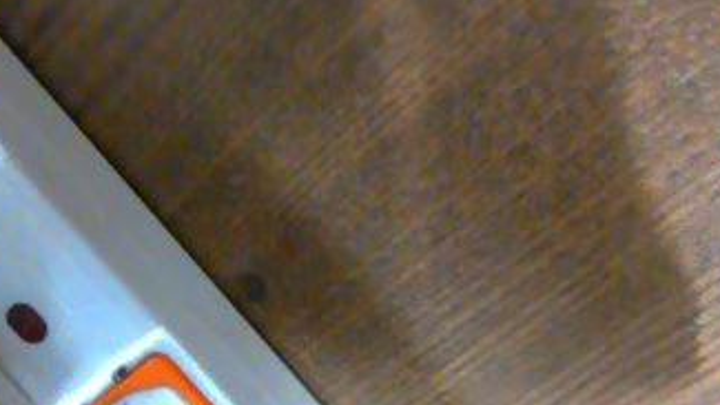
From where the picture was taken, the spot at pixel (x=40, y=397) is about 11.5 cm away.
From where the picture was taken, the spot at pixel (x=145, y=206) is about 12.9 cm away.
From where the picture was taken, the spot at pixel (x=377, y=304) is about 12.5 cm away.
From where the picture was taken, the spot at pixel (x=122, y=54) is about 12.8 cm away.
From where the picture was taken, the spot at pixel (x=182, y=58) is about 12.4 cm away.
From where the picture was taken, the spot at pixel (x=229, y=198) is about 12.9 cm away.
